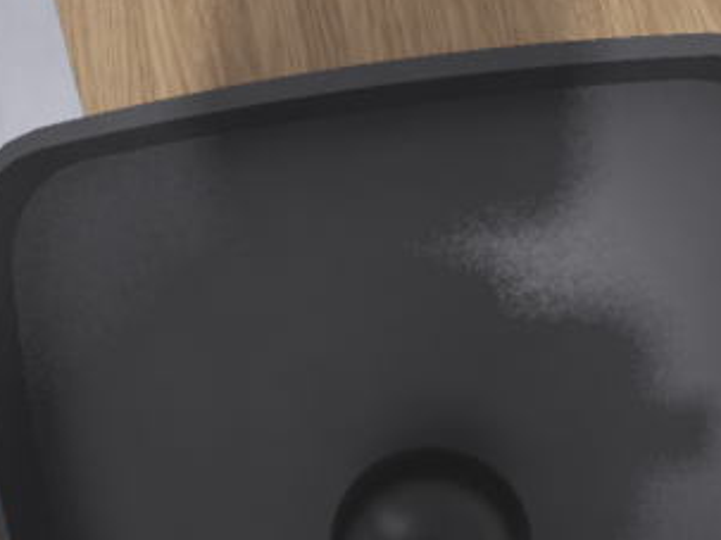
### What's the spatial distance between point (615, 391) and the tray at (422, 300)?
7cm

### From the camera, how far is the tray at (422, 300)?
21cm

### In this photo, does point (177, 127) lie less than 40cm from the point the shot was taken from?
yep

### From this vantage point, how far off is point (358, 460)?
21cm

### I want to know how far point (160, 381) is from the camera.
22cm

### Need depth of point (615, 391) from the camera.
20cm

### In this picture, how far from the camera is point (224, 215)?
22cm

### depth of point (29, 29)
24cm

